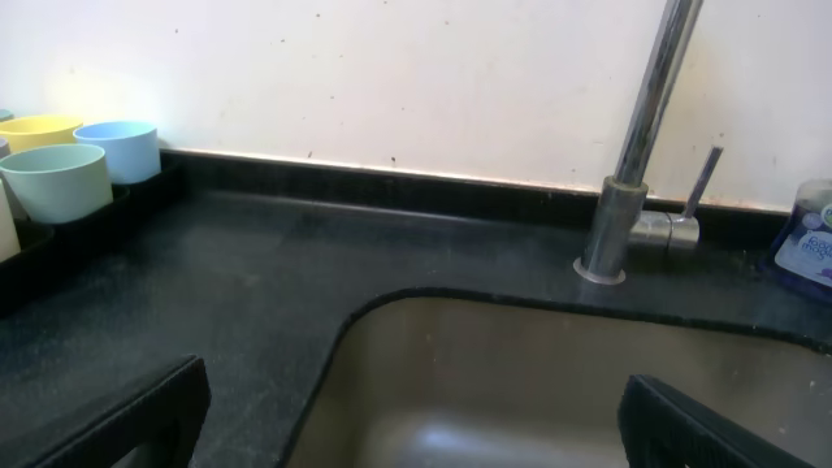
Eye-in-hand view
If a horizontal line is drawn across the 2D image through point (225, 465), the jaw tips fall above it.
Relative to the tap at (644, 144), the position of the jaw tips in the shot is lower.
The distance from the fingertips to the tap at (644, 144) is 32.7 cm.
